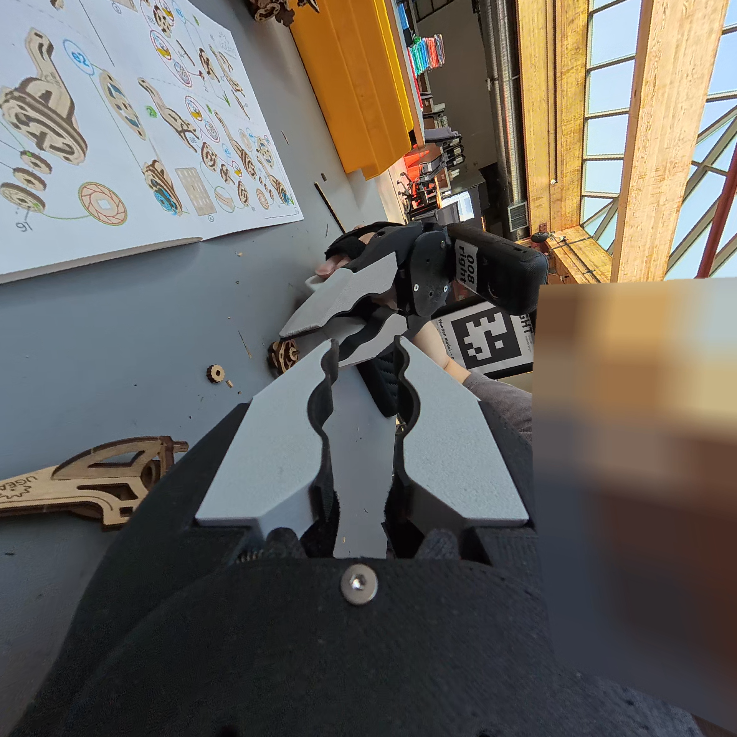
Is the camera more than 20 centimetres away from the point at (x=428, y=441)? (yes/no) no
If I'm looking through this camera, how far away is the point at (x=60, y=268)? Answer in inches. 4.3 inches
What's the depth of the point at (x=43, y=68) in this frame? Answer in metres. 0.105 metres
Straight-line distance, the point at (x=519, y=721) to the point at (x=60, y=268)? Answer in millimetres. 167 millimetres
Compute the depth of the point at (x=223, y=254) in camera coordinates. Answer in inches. 7.5 inches
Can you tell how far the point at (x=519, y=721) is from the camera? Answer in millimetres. 38 millimetres
